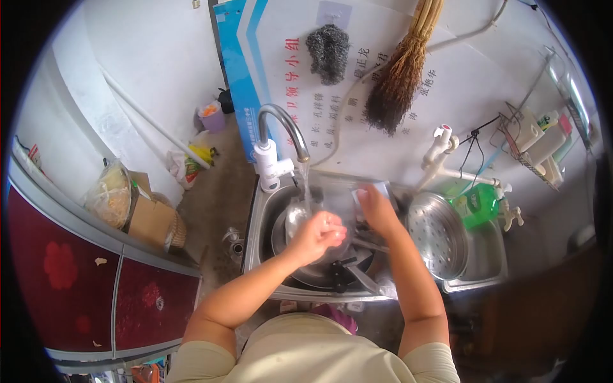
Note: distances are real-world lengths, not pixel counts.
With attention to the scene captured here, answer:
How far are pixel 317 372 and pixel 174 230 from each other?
4.207 feet

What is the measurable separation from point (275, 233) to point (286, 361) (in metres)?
0.431

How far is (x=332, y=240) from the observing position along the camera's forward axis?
0.358m

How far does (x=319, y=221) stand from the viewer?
1.140 ft

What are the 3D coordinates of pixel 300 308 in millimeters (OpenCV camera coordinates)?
(-56, 691, 1147)

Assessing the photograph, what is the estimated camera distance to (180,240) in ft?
3.935

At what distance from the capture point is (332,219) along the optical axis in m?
0.373

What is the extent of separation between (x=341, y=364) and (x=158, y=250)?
1.072 meters

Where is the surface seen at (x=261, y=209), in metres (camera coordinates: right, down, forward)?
(-0.136, 0.019, 0.555)

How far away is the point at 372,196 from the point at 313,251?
165mm

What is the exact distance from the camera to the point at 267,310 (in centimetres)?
113.7

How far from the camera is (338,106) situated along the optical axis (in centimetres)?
40.6

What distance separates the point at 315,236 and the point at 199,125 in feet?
6.567

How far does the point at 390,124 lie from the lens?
34.9 cm

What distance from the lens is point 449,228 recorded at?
55.4 cm

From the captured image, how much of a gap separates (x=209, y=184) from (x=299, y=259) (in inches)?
59.03

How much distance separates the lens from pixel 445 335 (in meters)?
0.228

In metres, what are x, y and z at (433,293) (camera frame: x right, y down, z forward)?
(0.225, 0.165, 0.277)
